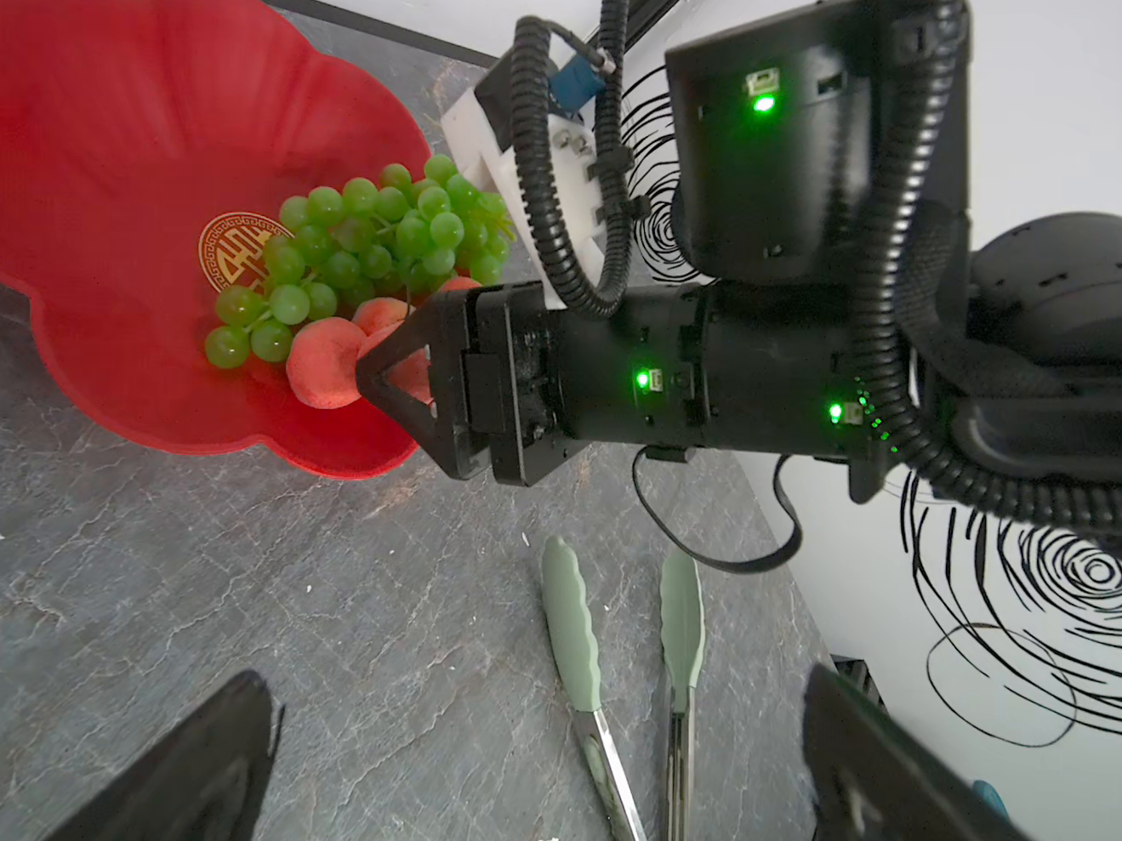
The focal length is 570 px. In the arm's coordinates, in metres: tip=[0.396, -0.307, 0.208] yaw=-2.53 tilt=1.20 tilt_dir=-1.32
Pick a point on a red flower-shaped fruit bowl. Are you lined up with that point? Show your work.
Red flower-shaped fruit bowl: pixel (82, 160)
Spot straight below the gripper: (181, 747)
Gap right in the image: about -0.112 m
Gap up in the image: about 0.208 m
Image right, in the arm's axes = (cos(yaw), sin(yaw)) = (cos(-2.53), sin(-2.53)) = (-0.819, -0.574)
Image up, in the arm's axes = (-sin(yaw), cos(yaw)) = (0.574, -0.819)
Move = gap right * image right + gap up * image up = -0.112 * (-0.819, -0.574) + 0.208 * (0.574, -0.819) = (0.211, -0.106) m
New position = tip + move = (0.396, -0.307) + (0.211, -0.106) = (0.607, -0.413) m
Distance to move = sqrt(0.211^2 + (-0.106)^2) = 0.236 m
Lined up (within 0.02 m)? 0.236 >= 0.02, so no
